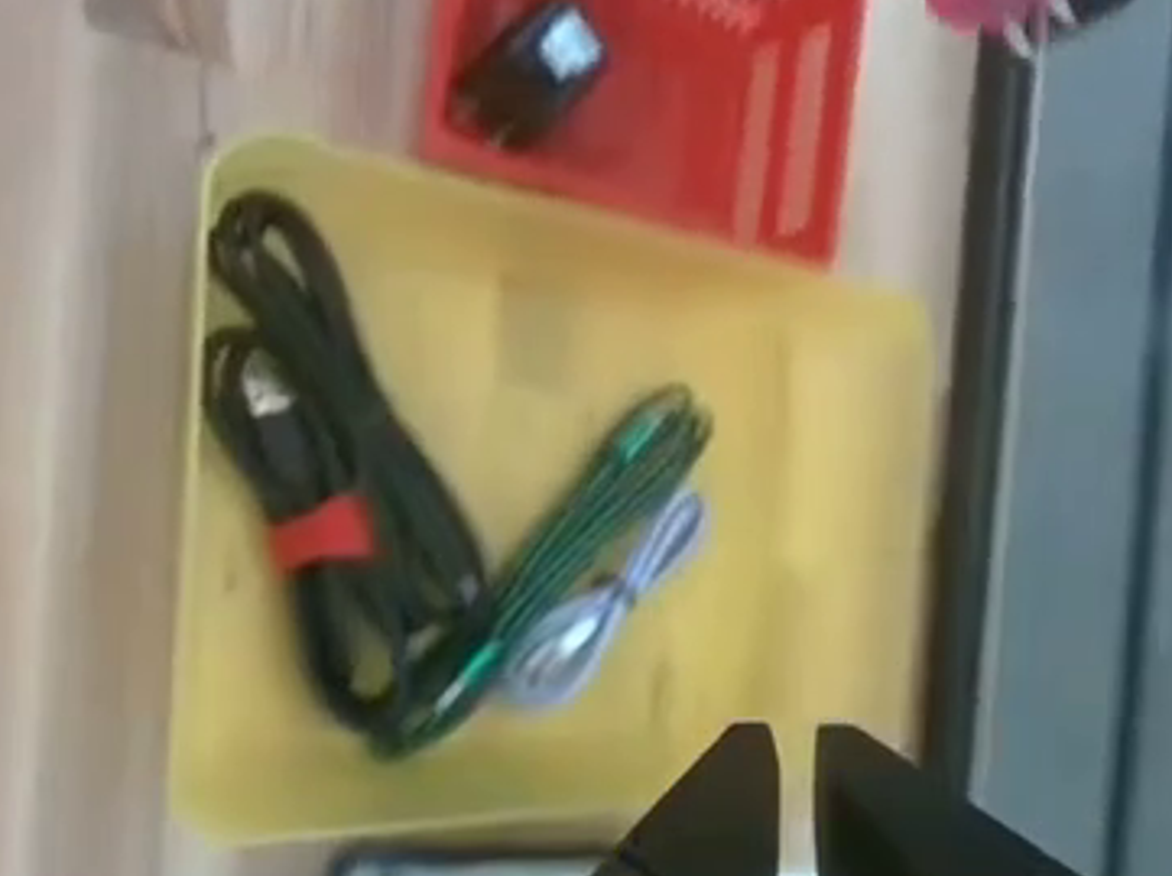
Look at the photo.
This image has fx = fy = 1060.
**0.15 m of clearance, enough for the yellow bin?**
Nope.

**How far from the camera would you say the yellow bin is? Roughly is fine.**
0.42 m.

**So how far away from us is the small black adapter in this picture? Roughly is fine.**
0.35 m.

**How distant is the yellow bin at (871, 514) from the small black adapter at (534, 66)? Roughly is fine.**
0.20 m.

